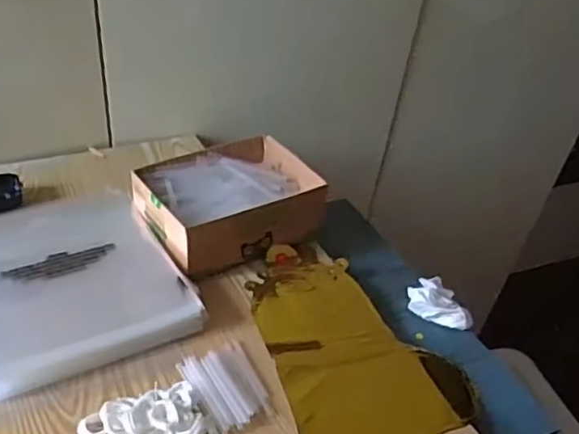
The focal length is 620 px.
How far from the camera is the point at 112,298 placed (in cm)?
60.9

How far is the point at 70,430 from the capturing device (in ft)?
1.63

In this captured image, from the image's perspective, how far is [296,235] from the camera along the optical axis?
72.6 cm

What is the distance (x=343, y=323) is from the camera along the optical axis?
0.65m

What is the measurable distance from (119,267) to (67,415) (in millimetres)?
178

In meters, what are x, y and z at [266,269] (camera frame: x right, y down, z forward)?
(-0.027, 0.063, 0.703)

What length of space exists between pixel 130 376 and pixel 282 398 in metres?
0.14

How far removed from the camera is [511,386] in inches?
25.04

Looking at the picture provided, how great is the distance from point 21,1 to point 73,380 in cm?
44.2

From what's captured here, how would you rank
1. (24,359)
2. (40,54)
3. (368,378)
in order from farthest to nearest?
(40,54) > (368,378) > (24,359)

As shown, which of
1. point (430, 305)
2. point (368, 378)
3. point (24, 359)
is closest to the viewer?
point (24, 359)

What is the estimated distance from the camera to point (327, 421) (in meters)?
0.54

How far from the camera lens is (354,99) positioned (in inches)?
41.56

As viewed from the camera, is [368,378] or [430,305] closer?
[368,378]

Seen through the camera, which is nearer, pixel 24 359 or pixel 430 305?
pixel 24 359

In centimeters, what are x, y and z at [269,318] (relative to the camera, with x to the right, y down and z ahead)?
(-2.2, 10.9, 64.2)

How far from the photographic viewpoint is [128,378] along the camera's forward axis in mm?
552

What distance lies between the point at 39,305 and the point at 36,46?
1.112 ft

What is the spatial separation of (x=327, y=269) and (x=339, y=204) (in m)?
0.17

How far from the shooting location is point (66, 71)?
0.80 m

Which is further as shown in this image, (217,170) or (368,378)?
(217,170)

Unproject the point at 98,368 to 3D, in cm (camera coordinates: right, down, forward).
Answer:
(-17.9, 14.2, 55.7)

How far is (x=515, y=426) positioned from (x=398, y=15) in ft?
2.03
